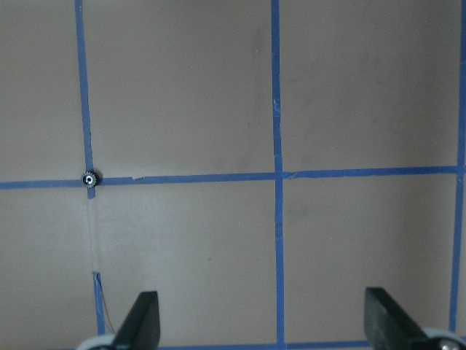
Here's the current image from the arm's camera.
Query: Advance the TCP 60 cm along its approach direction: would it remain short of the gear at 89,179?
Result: no
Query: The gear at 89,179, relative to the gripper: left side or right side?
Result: It's left for the gear at 89,179.
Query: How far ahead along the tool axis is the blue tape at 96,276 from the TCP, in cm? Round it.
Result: The blue tape at 96,276 is 29 cm ahead.
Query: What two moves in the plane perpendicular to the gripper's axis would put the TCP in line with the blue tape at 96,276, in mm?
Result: Move 200 mm left and 113 mm down.
